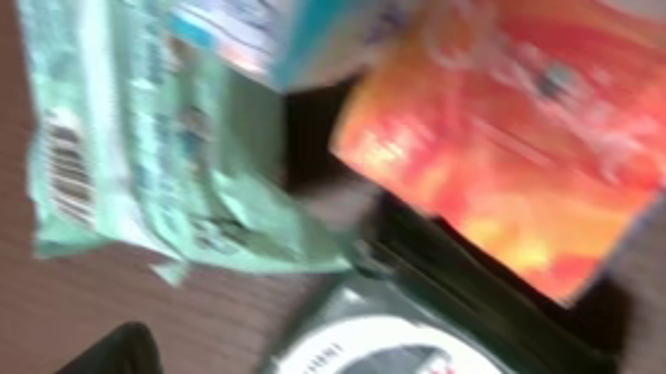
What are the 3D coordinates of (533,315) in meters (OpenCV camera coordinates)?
(0.041, 0.026, 0.159)

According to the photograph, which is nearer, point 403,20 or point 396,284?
point 403,20

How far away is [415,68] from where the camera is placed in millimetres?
125

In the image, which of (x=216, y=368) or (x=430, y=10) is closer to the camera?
(x=430, y=10)

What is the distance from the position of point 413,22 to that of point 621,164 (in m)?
0.04

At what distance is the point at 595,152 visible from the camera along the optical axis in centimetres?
12.1

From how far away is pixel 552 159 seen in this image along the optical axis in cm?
12.4

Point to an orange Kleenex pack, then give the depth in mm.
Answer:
(585, 73), 117 mm

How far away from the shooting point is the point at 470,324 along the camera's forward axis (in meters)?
0.15

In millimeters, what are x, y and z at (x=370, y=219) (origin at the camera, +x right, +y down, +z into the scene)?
(8, 6, 158)

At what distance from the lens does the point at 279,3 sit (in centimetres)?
10.7

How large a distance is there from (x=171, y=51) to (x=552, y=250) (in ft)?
0.24

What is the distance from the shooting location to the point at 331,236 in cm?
15.0

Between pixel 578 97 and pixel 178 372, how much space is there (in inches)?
5.25

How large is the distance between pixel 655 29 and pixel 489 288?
0.07 m

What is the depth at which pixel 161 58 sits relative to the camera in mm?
134

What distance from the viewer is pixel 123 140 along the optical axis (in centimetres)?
14.3

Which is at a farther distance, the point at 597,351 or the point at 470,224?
the point at 597,351
